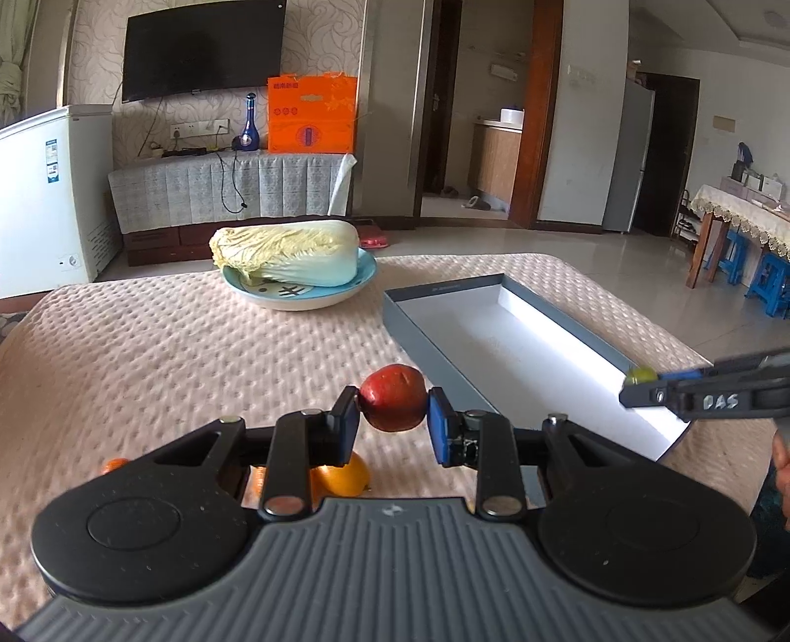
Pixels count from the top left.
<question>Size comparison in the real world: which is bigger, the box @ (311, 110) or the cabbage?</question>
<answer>The box.</answer>
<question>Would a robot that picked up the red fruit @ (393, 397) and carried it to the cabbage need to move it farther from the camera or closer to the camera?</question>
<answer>Farther.</answer>
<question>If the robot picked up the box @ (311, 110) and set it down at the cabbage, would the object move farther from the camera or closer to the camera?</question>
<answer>Closer.</answer>
